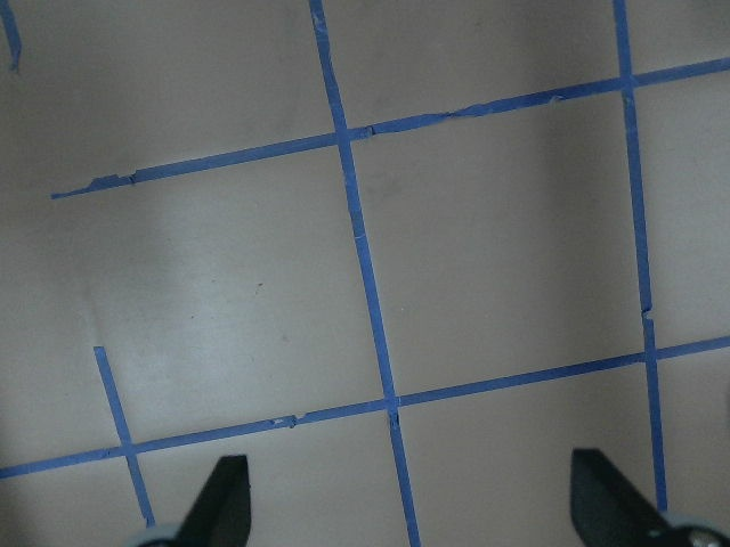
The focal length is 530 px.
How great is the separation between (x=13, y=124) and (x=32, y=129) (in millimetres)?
16

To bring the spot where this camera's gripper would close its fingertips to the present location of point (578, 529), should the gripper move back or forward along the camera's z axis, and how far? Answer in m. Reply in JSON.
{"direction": "back", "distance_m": 0.020}

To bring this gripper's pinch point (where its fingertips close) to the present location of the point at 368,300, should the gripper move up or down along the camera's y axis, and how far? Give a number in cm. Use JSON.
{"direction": "up", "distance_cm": 3.4}

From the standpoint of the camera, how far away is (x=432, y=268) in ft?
1.52

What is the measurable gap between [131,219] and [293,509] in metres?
0.31

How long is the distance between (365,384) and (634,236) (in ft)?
0.89

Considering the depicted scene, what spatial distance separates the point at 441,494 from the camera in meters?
0.51

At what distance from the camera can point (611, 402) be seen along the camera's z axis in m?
0.49

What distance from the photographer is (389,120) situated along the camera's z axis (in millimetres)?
440

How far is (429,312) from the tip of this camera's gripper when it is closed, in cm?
31.5

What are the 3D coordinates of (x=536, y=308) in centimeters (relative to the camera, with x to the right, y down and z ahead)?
(15.0, 3.1, 47.2)

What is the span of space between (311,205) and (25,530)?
420 mm

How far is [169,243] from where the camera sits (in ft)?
1.50

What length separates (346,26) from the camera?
426 millimetres

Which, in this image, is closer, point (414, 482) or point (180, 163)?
point (180, 163)

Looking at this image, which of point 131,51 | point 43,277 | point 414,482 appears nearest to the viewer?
point 131,51

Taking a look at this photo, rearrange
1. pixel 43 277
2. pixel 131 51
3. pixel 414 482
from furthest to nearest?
pixel 414 482 > pixel 43 277 > pixel 131 51

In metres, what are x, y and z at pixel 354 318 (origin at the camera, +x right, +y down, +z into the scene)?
(-0.012, 0.040, 0.471)

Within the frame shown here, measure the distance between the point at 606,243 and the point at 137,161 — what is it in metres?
0.41

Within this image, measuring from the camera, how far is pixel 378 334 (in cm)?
47.4

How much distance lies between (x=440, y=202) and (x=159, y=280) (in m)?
0.25

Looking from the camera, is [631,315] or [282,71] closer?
[282,71]

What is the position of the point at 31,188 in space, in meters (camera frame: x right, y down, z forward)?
(-0.284, -0.072, 0.447)

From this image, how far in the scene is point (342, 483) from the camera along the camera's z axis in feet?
1.65

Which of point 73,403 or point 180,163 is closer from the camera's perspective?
point 180,163

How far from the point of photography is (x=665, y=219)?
1.503 feet

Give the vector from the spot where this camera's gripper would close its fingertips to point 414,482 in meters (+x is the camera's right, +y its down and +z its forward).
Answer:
(0.033, 0.140, 0.342)
